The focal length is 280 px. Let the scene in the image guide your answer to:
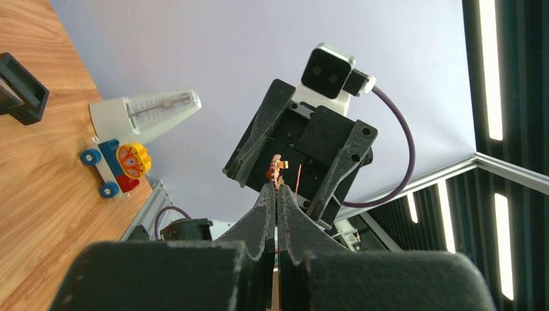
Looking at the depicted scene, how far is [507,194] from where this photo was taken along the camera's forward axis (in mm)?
2479

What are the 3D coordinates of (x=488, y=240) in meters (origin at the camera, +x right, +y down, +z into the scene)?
(2.200, 0.861, 2.915)

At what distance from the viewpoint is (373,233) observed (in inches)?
199.48

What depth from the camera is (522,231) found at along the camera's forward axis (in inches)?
95.50

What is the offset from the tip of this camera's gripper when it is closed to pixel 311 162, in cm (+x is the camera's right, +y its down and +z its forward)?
(3.1, -1.3, 11.4)

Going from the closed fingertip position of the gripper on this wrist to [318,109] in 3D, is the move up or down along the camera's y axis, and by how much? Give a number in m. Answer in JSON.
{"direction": "up", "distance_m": 0.064}

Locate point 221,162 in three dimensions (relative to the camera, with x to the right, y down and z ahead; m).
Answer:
(-0.161, 0.013, 0.771)

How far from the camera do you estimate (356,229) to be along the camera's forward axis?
5.307 meters

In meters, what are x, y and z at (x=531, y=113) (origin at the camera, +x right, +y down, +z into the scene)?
(1.765, -0.316, 1.936)

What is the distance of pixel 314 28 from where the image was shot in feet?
2.293

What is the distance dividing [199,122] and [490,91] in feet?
7.468

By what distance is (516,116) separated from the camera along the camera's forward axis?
207.0 cm

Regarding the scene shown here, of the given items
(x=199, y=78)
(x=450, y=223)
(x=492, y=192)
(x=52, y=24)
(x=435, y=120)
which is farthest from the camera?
(x=450, y=223)

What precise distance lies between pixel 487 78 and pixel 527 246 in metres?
1.502

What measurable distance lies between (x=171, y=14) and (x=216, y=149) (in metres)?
0.340

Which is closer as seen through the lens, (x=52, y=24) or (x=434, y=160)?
(x=52, y=24)

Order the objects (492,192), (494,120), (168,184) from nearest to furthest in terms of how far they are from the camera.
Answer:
(168,184) < (494,120) < (492,192)

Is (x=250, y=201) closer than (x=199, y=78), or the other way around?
(x=199, y=78)

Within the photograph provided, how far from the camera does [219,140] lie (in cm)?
75.0

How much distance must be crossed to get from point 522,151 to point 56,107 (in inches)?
107.57

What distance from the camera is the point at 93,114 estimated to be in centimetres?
54.1

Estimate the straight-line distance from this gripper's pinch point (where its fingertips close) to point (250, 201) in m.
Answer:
0.685

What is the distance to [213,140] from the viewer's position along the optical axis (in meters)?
0.748

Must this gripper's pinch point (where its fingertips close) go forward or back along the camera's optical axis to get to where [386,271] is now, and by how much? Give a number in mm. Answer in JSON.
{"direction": "back", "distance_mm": 116}

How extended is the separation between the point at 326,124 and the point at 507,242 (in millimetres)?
3238

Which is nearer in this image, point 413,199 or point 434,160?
point 434,160

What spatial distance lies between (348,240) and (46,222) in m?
5.140
